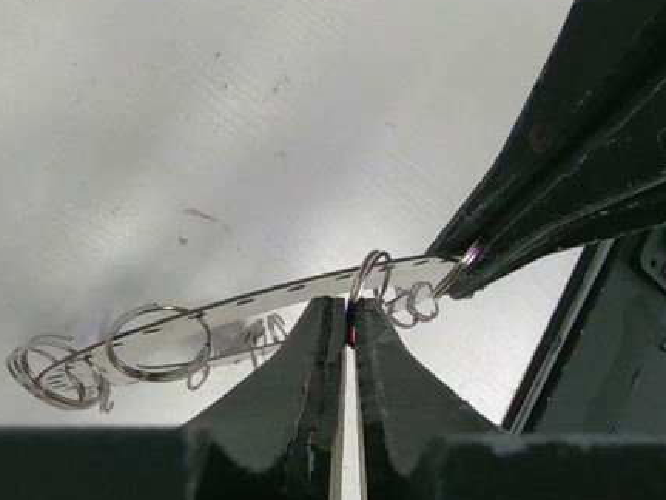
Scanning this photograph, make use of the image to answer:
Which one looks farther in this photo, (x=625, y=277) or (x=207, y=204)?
(x=625, y=277)

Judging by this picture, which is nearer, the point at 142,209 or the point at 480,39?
the point at 142,209

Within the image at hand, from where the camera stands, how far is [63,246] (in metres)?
0.325

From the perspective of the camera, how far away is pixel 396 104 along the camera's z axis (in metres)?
0.402

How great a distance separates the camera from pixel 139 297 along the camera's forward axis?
339mm

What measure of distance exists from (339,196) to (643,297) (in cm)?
25.6

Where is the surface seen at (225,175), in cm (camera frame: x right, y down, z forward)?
(-5.7, -4.0, 35.8)

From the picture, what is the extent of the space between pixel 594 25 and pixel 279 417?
0.099 metres

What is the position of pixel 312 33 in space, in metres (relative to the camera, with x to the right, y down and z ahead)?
(-0.012, -0.124, 0.380)

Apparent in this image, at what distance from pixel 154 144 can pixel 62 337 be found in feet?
0.342

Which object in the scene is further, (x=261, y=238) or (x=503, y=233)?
(x=261, y=238)

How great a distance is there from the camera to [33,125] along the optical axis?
32.0 centimetres

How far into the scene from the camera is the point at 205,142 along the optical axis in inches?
13.94

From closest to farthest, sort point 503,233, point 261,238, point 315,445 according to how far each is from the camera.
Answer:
point 315,445 → point 503,233 → point 261,238

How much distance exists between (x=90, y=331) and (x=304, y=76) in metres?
0.177

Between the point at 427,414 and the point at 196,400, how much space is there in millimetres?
286

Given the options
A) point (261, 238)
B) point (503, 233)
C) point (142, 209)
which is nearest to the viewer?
point (503, 233)

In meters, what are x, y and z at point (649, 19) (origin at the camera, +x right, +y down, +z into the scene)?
(0.057, -0.042, 0.117)

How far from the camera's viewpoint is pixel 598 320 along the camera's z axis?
0.468 meters

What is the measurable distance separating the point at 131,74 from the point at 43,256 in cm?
10.0

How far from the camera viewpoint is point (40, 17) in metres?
0.322

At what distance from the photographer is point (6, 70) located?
315 millimetres

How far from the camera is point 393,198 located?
400 millimetres
